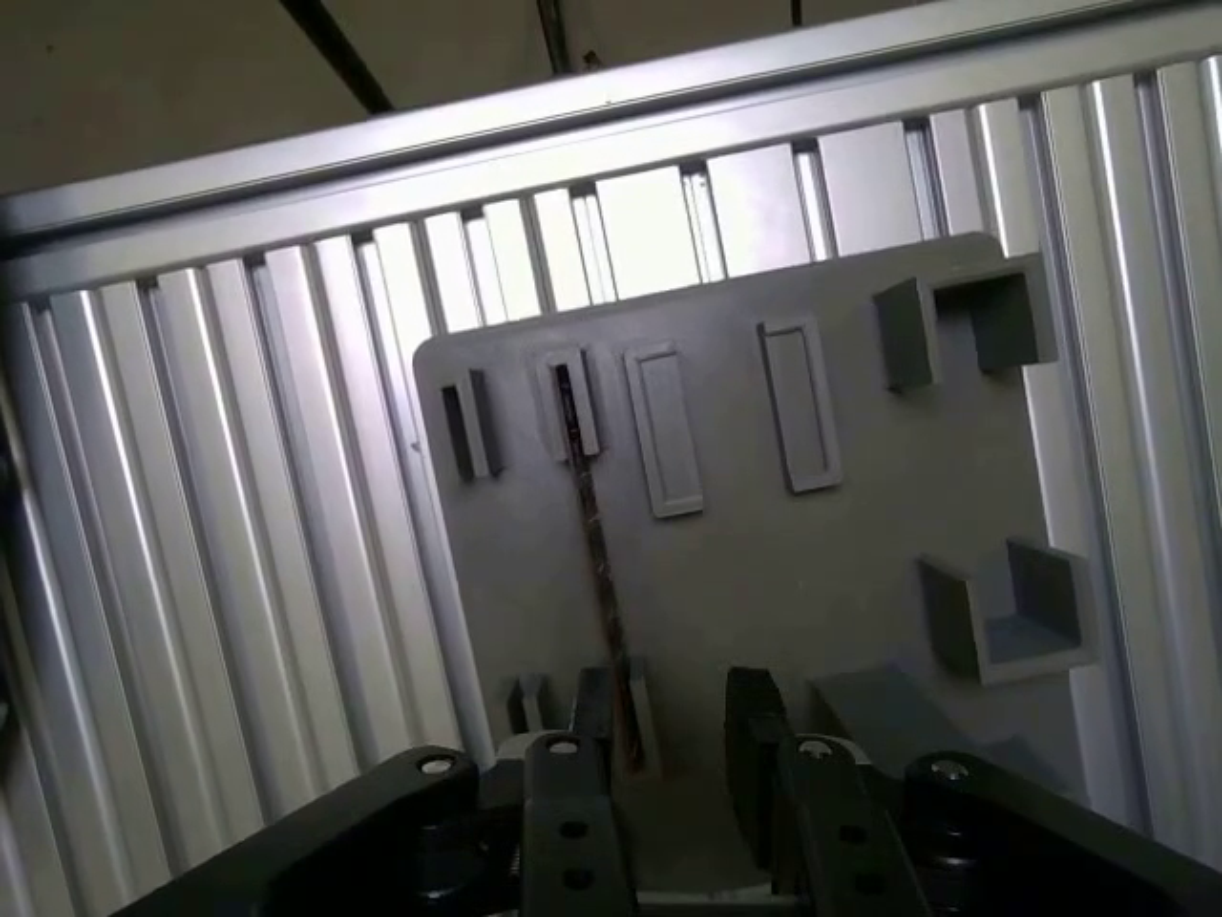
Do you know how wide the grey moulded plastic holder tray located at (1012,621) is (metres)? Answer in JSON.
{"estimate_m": 0.051}
